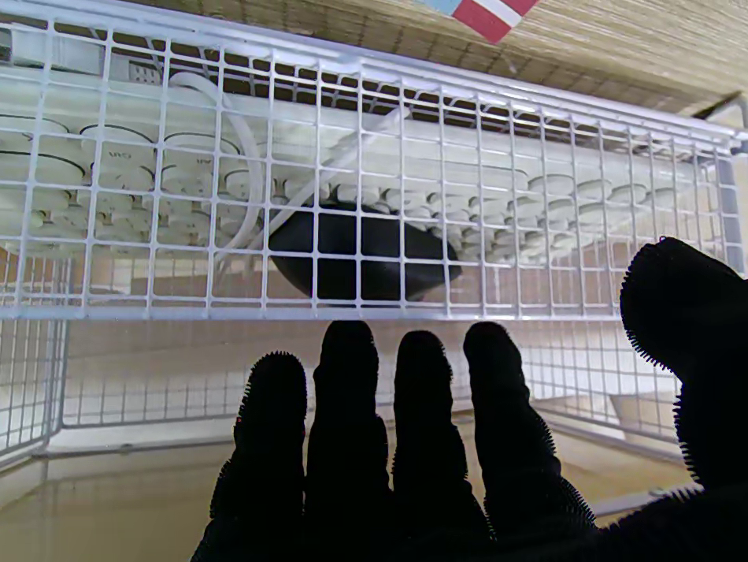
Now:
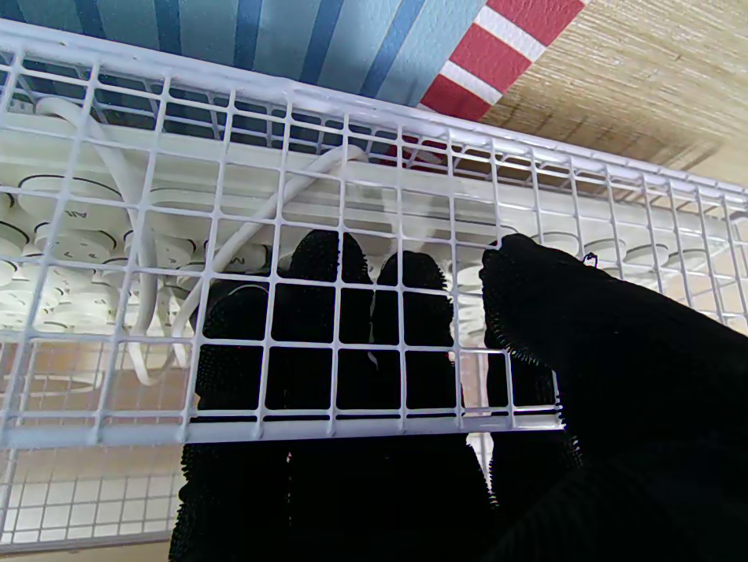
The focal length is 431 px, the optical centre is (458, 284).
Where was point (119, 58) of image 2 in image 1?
moved
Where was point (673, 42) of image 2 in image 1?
out of view
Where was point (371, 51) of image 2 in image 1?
out of view
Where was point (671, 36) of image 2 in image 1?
out of view
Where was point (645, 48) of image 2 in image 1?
out of view
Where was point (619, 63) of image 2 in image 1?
out of view
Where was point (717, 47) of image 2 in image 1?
out of view
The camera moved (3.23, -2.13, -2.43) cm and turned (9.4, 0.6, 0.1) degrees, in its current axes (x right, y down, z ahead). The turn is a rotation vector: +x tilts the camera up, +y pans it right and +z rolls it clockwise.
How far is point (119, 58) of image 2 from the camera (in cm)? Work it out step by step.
Match in image 1: it moved, so can't triangulate
Depth ~ 9.9 cm
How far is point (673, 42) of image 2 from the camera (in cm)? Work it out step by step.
Match in image 1: out of view, so can't triangulate
Depth ~ 12.1 cm
